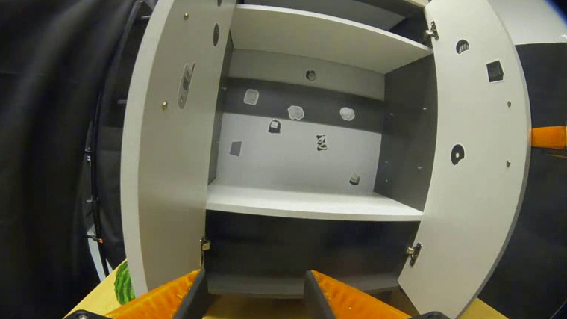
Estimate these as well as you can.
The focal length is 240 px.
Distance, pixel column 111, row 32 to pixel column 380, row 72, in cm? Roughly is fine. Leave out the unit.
88

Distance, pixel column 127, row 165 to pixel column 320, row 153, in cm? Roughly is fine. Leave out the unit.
60

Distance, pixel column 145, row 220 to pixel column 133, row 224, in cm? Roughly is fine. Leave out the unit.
1

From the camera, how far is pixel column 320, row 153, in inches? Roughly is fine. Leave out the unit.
27

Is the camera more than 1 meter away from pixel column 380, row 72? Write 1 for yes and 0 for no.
0

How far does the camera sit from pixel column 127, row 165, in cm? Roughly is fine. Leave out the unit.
13

